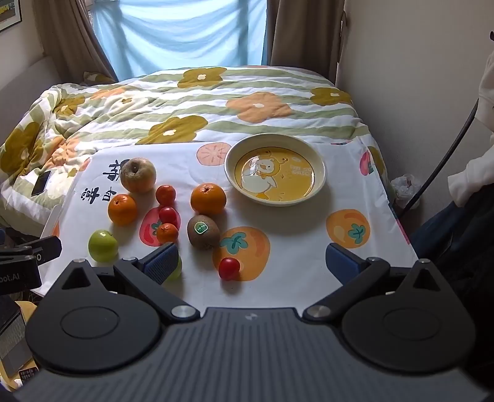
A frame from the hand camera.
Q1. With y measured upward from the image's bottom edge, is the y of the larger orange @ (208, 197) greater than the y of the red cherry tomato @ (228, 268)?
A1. yes

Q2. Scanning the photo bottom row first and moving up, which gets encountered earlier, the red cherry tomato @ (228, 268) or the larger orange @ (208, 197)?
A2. the red cherry tomato

